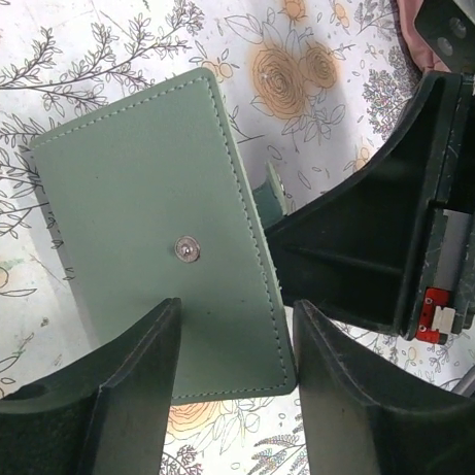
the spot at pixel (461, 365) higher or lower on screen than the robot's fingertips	lower
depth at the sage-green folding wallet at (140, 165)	14.4 centimetres
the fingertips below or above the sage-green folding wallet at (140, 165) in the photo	below
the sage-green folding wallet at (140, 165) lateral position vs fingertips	3.2 centimetres to the left
